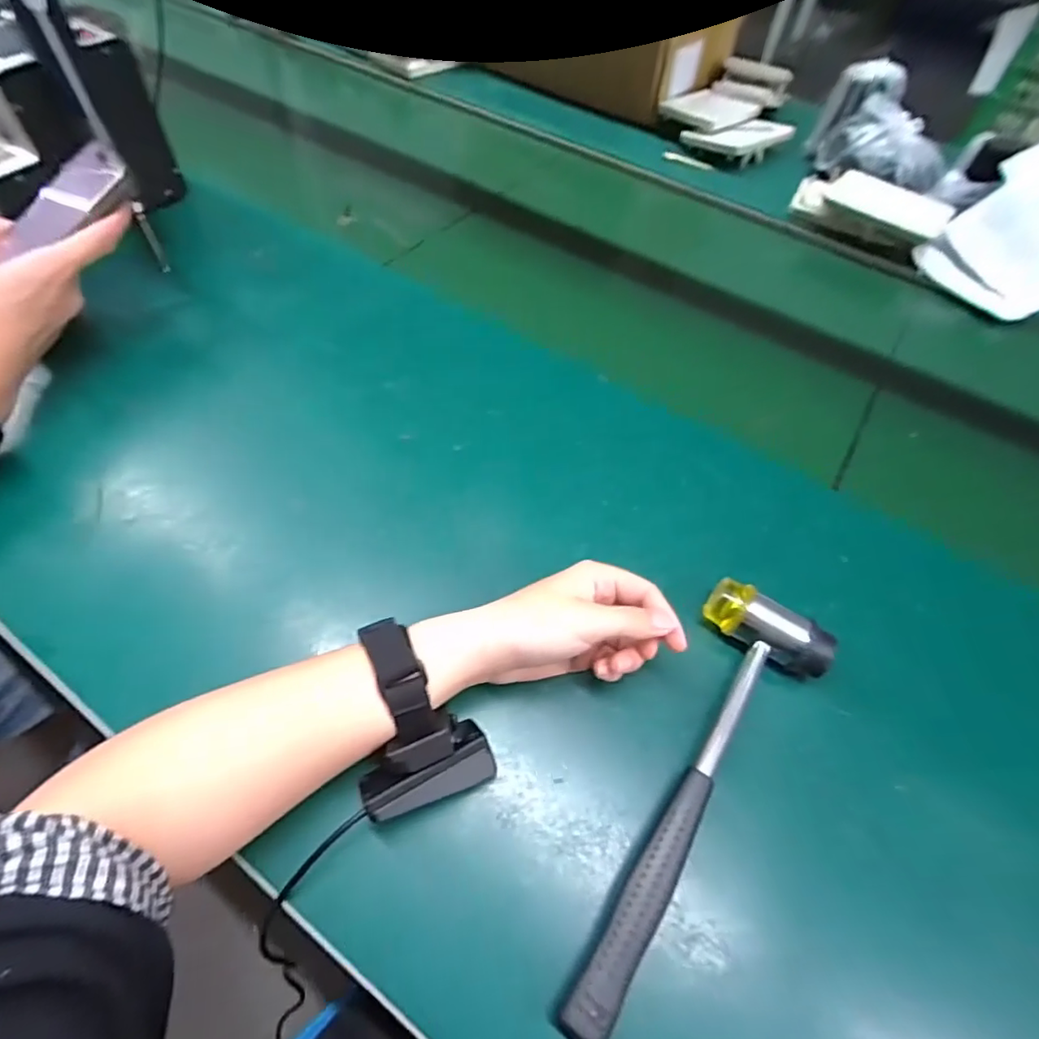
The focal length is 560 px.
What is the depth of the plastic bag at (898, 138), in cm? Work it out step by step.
Opposite edges: (846, 67), (962, 210)
Physical span: about 23.9 cm
Span in pixels = sqrt((962 - 846)^2 + (210 - 67)^2) = 184 px
Depth = focal length * physical span / span in pixels = 560 * 23.9 / 184 = 72.7 cm
